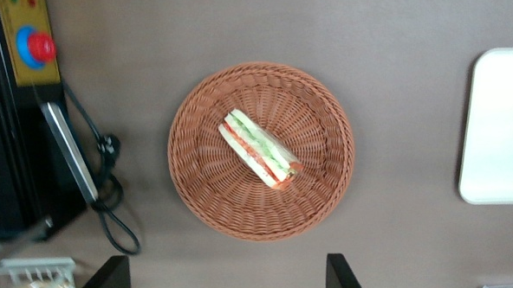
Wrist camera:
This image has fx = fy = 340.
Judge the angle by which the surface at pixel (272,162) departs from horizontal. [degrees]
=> approx. 36°
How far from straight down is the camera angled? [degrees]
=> approx. 13°
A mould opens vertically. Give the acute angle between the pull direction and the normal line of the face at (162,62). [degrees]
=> approx. 0°
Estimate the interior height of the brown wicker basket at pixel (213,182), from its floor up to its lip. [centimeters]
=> approx. 4.8 cm
